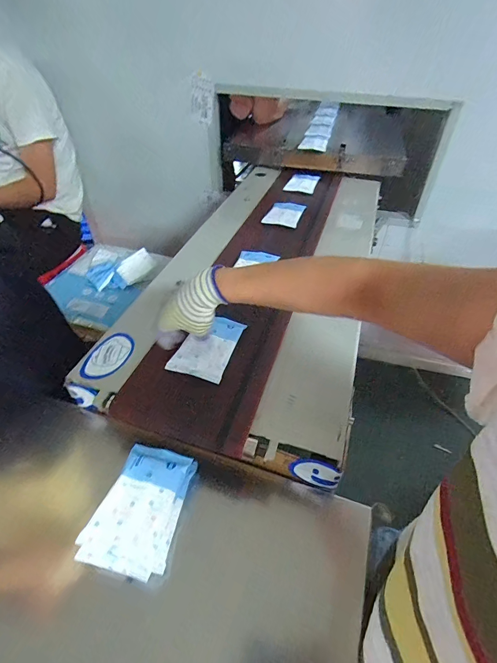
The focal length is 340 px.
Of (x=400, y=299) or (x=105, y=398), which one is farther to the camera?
(x=105, y=398)

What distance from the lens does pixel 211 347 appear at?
0.54 meters

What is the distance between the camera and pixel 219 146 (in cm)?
116.9

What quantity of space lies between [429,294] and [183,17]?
3.553 feet

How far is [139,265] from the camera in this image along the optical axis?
40.97 inches

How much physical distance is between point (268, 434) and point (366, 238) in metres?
0.98

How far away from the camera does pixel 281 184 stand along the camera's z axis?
3.832ft

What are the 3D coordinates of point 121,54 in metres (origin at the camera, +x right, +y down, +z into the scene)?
(-0.392, -0.857, 1.056)

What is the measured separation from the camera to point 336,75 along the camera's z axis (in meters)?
0.92

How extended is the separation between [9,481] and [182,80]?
1159mm

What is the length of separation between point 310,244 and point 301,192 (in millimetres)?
195

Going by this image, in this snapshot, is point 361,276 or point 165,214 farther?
point 165,214

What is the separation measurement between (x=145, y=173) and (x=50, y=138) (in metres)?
0.34

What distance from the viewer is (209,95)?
3.423 ft

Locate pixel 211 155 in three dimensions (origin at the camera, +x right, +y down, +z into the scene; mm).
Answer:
(-130, -612, 1190)

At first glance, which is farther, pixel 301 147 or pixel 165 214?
pixel 165 214

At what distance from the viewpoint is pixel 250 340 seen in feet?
1.94

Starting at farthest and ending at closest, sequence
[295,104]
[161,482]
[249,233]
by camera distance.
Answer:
1. [295,104]
2. [249,233]
3. [161,482]

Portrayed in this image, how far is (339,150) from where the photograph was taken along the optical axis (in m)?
1.08

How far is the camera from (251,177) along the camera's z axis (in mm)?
1133

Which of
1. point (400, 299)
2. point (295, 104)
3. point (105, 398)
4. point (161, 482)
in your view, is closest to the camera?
point (400, 299)

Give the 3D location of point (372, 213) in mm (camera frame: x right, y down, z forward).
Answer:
(422, -404, 1166)

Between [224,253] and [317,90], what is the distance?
1.870 feet
